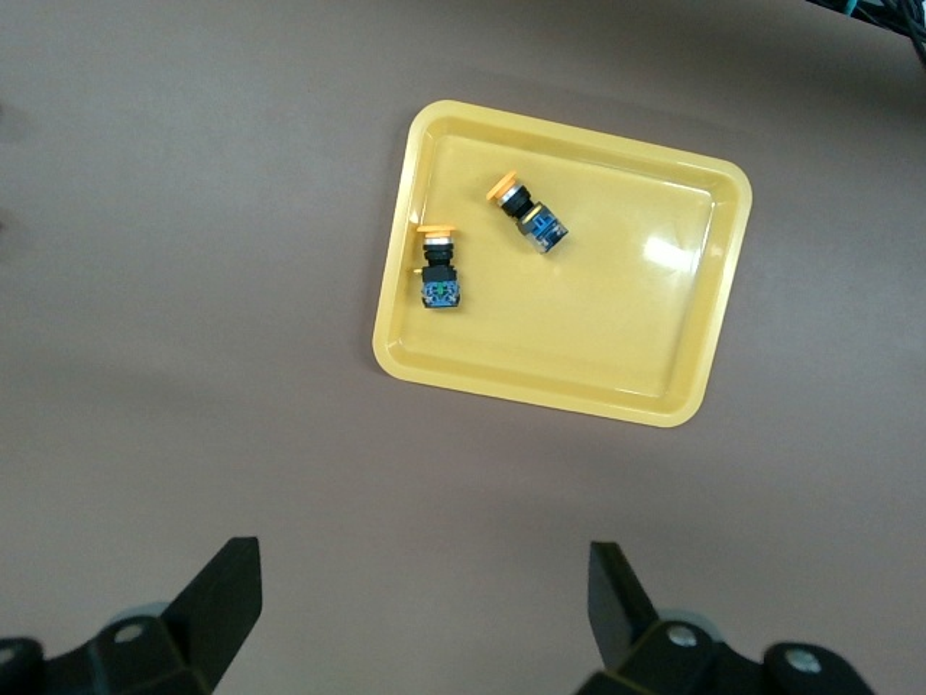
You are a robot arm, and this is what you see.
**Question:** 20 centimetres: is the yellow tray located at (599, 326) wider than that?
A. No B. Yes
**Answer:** B

